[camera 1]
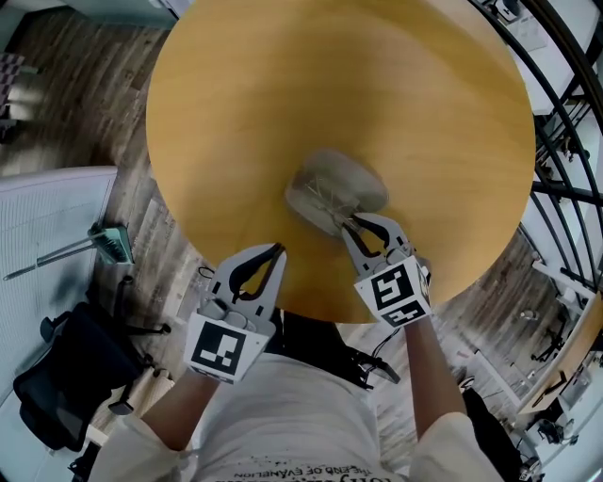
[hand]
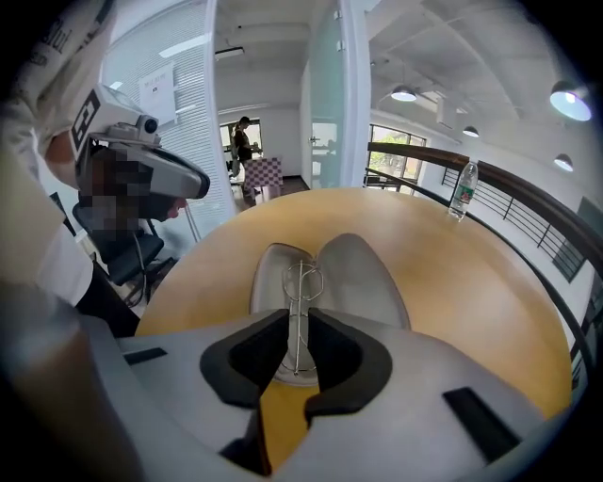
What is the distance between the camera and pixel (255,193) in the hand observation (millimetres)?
2692 mm
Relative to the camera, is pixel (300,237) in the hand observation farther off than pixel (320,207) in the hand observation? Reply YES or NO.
NO
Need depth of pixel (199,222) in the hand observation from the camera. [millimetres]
1092 mm
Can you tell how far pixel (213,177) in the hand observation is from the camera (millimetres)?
912 mm
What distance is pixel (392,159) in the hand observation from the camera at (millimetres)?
4093 mm
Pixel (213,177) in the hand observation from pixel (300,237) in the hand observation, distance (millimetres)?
1000 mm
